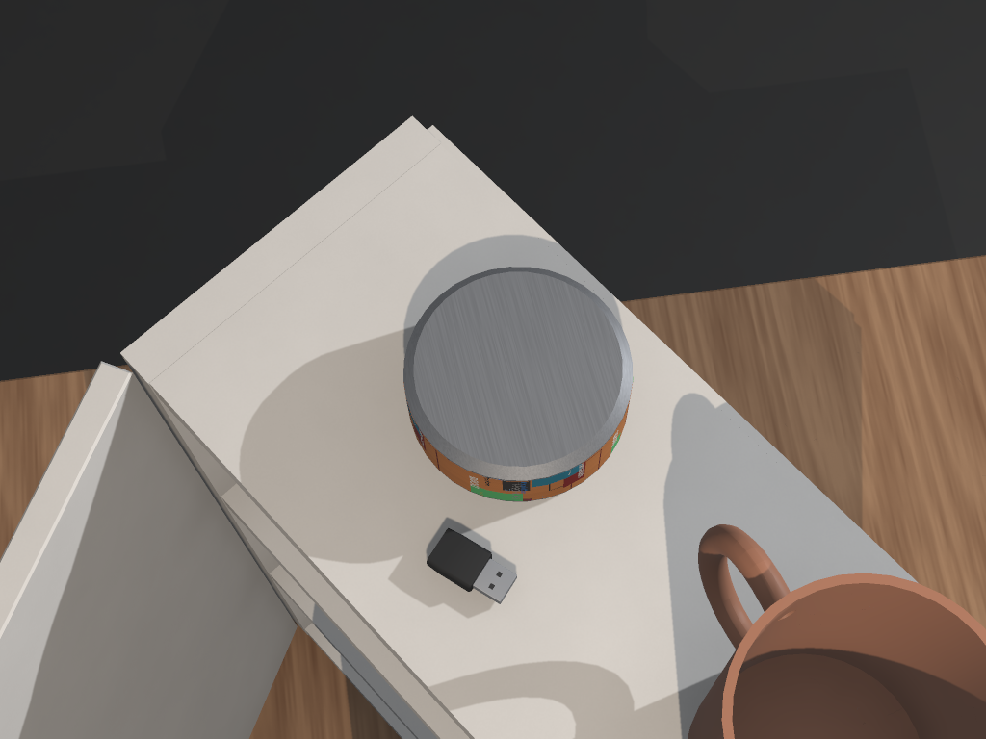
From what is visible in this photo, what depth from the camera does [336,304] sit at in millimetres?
624

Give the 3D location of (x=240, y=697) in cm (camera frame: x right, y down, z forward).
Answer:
(-15.7, 20.4, 97.3)

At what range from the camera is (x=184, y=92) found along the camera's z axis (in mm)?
2102

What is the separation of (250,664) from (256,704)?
6.5cm

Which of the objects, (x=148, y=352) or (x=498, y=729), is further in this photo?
(x=148, y=352)

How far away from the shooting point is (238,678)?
3.124ft

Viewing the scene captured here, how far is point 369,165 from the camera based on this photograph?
645mm

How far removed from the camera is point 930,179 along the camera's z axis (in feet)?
6.673

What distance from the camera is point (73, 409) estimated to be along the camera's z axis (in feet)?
3.699

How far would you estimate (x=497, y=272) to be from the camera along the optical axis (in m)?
0.590

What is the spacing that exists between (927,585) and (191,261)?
1199mm

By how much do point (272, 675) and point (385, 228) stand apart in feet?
1.622

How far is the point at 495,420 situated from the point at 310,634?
0.519 meters

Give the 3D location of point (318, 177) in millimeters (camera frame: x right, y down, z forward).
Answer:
(-229, -252, 2051)

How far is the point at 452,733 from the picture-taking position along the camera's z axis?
0.715m

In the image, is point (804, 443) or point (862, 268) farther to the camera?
point (862, 268)
